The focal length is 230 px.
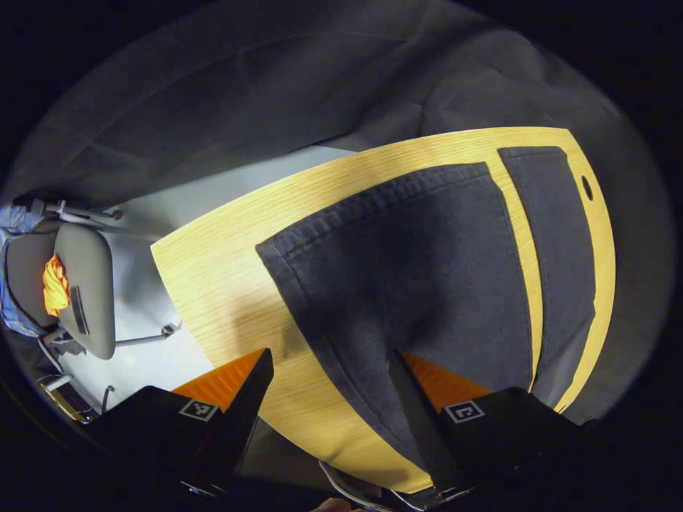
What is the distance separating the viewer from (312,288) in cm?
15.6

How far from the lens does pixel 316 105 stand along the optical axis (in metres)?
0.520

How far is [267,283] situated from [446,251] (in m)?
0.140

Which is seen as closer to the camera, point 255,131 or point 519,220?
point 519,220

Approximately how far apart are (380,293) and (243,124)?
2.151ft

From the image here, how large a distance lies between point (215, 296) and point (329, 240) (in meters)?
0.099

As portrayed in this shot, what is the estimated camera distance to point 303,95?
0.447m

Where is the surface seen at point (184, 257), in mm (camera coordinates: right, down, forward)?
(-122, 0, 148)

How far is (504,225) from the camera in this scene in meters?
0.177

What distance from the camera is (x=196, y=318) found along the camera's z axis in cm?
14.8

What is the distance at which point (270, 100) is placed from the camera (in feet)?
1.412

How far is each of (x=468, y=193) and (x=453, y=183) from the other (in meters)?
0.018

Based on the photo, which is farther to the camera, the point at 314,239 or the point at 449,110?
the point at 449,110

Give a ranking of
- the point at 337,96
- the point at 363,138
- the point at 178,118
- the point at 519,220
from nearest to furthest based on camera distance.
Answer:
the point at 519,220 → the point at 178,118 → the point at 337,96 → the point at 363,138

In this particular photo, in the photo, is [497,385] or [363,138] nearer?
[497,385]

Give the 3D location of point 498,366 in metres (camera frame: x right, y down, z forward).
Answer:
(0.172, 0.134, 0.176)

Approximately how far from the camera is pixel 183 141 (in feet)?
1.498

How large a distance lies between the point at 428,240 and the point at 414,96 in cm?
73.2

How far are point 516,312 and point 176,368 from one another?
1365mm

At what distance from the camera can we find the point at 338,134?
81.3cm

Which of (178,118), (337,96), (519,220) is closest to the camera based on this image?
(519,220)

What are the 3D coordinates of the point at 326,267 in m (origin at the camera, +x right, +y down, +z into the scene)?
(-0.010, 0.009, 0.157)

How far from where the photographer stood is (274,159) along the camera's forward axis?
2.891 feet
